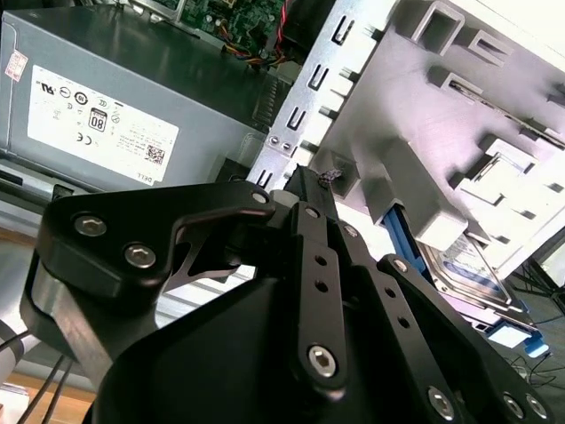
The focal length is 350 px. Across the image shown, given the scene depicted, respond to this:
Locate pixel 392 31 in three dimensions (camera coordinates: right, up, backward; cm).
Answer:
(9.4, 15.5, -29.9)

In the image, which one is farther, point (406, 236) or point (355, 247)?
point (406, 236)

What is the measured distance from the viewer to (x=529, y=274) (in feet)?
4.086

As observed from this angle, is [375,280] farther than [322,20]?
No

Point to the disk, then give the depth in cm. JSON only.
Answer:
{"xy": [470, 270], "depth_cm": 30.1}

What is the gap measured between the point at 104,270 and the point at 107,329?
0.011m

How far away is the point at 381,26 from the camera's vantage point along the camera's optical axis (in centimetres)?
30.1

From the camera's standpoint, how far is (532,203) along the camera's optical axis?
1.285ft

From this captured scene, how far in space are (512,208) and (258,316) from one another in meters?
0.418

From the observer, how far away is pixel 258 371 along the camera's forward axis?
0.064 meters

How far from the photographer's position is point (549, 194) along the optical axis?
386 millimetres

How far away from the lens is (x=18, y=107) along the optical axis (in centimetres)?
18.7

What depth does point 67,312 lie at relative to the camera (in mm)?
72

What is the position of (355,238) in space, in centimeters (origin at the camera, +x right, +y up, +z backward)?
(2.5, -0.9, -12.2)

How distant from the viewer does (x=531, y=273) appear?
1.247 meters

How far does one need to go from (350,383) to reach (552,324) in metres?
2.096

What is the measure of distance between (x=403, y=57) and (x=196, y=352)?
0.320 metres
